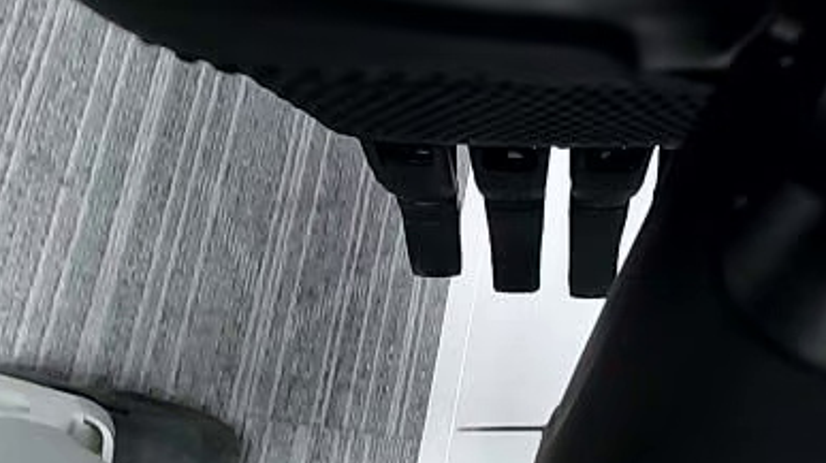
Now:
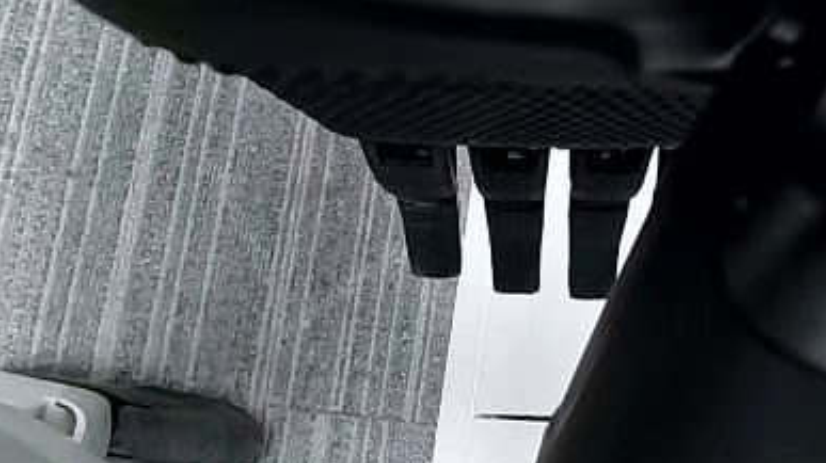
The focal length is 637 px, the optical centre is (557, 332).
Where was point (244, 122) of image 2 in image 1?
[238, 136]
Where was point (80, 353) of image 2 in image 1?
[62, 357]
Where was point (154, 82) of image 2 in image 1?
[151, 95]
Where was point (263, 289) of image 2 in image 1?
[249, 299]
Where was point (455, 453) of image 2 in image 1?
out of view
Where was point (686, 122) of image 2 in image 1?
on the gripper
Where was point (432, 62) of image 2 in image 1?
on the gripper
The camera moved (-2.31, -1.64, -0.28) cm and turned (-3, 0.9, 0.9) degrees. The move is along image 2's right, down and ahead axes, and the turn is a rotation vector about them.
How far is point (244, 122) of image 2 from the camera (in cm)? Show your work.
Same point in image 1: (238, 136)
Lens distortion: small
Corrected for the turn = (238, 136) rotated by (3, -0.9, -0.9) degrees = (216, 102)
Shift in x = 216 − 244 = -28 px
Pixels from centre = 216 − 557 = -341 px
Depth = (focal length × move right − pixels from centre × move ahead) / shift = (637 × (-2.31) − (-341) × (-0.28)) / (-28) = (-1471.47 − 95.48) / (-28) = -1566.95 / (-28) = 56.0 cm
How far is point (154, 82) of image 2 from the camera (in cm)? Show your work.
Same point in image 1: (151, 95)
Lens distortion: small
Corrected for the turn = (151, 95) rotated by (3, -0.9, -0.9) degrees = (124, 60)
Shift in x = 124 − 154 = -30 px
Pixels from centre = 124 − 557 = -433 px
Depth = (focal length × move right − pixels from centre × move ahead) / shift = (637 × (-2.31) − (-433) × (-0.28)) / (-30) = (-1471.47 − 121.24) / (-30) = -1592.71 / (-30) = 53.1 cm
